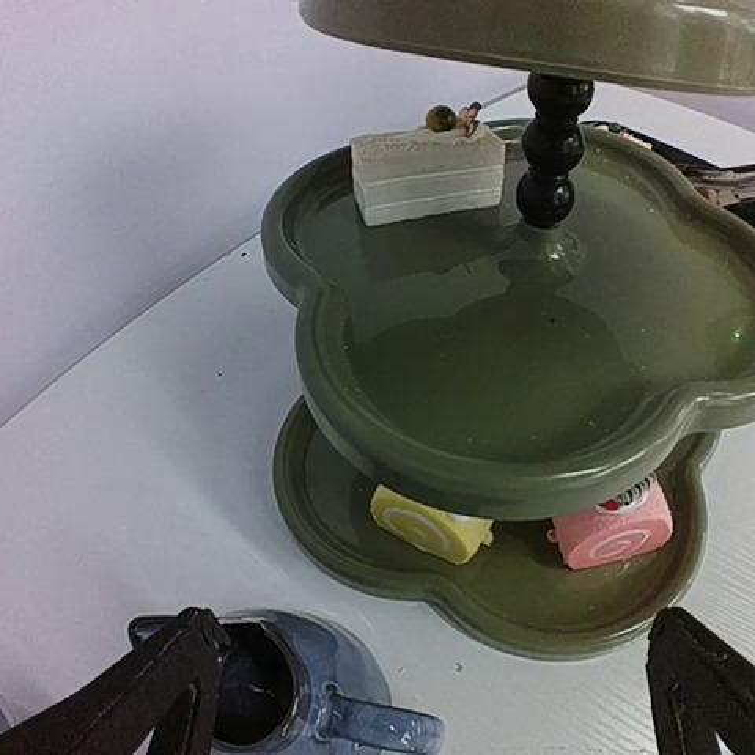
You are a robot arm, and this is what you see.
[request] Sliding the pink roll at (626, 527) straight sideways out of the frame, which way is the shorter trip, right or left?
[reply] right
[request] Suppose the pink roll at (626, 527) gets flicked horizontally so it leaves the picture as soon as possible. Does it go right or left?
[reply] right
